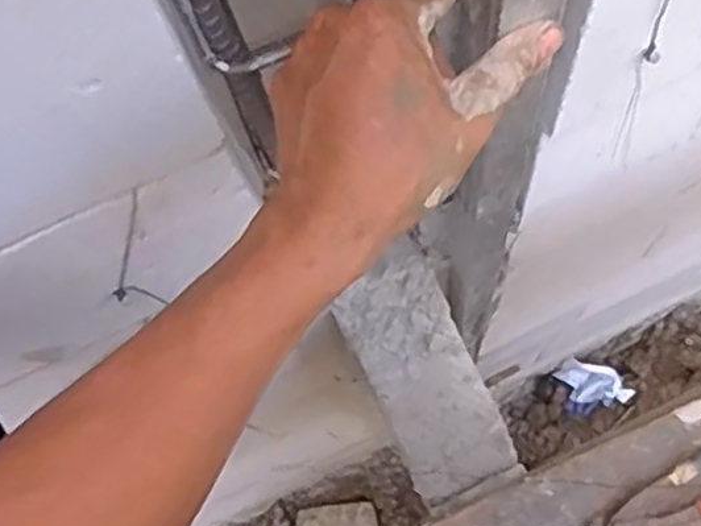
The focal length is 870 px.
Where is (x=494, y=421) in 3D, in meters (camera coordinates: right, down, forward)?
(0.134, 0.147, 0.792)

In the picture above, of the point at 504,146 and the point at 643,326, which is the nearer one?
the point at 504,146

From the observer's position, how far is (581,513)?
2.016 feet

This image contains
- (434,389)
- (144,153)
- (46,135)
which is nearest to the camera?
(46,135)

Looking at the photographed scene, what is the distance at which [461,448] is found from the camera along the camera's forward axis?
0.790 m

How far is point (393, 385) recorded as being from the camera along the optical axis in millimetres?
806

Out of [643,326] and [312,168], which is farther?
[643,326]

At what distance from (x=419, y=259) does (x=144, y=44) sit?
0.481m

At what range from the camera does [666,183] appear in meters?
0.962

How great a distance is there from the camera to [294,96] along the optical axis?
37.6cm

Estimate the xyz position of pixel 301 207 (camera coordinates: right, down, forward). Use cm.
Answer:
(-1.9, -2.2, 35.6)

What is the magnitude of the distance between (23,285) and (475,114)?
0.924 feet

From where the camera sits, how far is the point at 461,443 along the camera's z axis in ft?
2.593

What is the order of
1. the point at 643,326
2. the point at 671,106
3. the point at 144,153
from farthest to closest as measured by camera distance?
1. the point at 643,326
2. the point at 671,106
3. the point at 144,153

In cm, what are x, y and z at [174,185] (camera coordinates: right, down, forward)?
(-9.4, -4.2, 48.4)

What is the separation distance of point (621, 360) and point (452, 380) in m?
1.620

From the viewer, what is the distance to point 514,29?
1.243ft

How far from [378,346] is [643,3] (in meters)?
0.411

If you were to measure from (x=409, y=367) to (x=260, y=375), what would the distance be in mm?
469

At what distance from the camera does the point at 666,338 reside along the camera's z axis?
7.426ft

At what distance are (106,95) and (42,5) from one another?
0.064 m

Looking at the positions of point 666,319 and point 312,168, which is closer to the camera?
point 312,168

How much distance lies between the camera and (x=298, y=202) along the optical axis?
1.175ft
